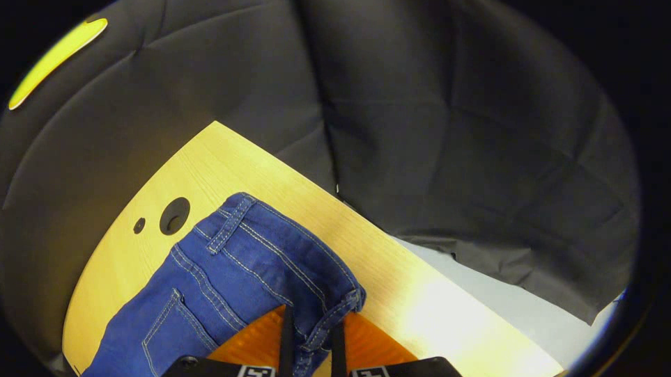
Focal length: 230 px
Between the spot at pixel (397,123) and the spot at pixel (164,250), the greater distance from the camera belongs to the spot at pixel (397,123).
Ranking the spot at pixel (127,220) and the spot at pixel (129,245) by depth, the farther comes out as the spot at pixel (127,220).
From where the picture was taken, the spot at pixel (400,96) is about 376 mm away.
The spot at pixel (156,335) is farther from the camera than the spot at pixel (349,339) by 28 mm.
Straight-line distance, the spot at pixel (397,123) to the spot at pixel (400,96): 69 mm.
